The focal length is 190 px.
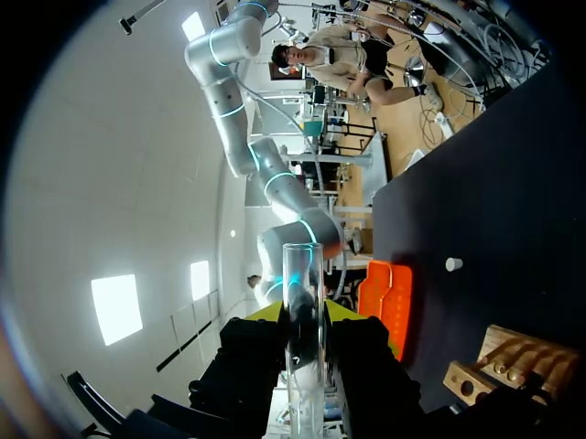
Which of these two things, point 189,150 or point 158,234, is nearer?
point 158,234

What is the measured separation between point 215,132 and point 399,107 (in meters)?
3.248

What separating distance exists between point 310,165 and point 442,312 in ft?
13.968

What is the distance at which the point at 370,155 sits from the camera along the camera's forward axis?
7.467 ft

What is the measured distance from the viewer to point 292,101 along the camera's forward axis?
13.872 ft

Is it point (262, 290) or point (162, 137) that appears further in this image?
point (162, 137)

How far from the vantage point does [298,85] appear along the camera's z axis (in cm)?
520.4

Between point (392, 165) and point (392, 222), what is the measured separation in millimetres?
1708

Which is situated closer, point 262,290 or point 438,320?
point 438,320

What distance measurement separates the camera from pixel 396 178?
1.609ft

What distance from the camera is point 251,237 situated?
528.4cm

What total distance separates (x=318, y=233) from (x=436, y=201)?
0.845 ft

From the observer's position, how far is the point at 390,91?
39.92 inches

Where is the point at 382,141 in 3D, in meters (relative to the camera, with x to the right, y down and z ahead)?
(0.958, -1.060, 2.036)

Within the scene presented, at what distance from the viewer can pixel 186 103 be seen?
2.006 meters

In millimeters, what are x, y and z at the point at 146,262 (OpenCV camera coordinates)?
(-1676, 353, 1563)

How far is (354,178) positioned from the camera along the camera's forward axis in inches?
133.71

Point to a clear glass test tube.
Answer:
(301,275)
